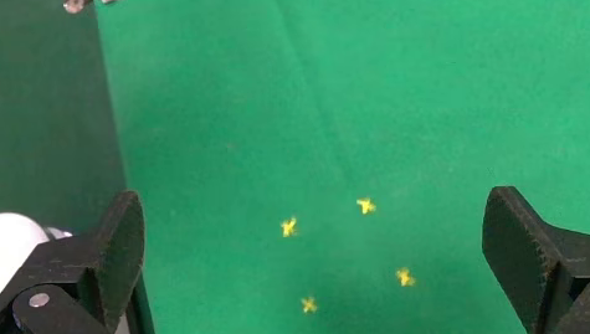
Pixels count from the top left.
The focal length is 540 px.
> Estimate, in the real 3D scene, the distance from the spot at x=193, y=85 to the spot at x=401, y=14. Report lengths in m. Answer in a sentence.
The spot at x=401, y=14 lies at a distance from the spot at x=193, y=85 of about 0.181 meters.
> Tell me how far into the scene the spot at x=252, y=311 sits, measured from the camera. Report lengths in m. Answer in a sentence.
The camera is separated from the spot at x=252, y=311 by 0.386 meters.
> Which is nearest the camera out of the spot at x=301, y=58 and the spot at x=78, y=18? Answer in a sentence.
In the comparison between the spot at x=301, y=58 and the spot at x=78, y=18, the closer to the camera is the spot at x=301, y=58.
> dist the spot at x=157, y=325 to the spot at x=301, y=58, in m? Answer in a sentence.
The real-world distance between the spot at x=157, y=325 and the spot at x=301, y=58 is approximately 0.236 meters.
> So how far away from us is the spot at x=193, y=85 in this picture, in m? Answer in a sentence.
The spot at x=193, y=85 is at a depth of 0.448 meters.
> How far is the spot at x=153, y=137 from where the picture was taken, in m? Answer in a sentence.
The spot at x=153, y=137 has a depth from the camera of 0.436 meters.
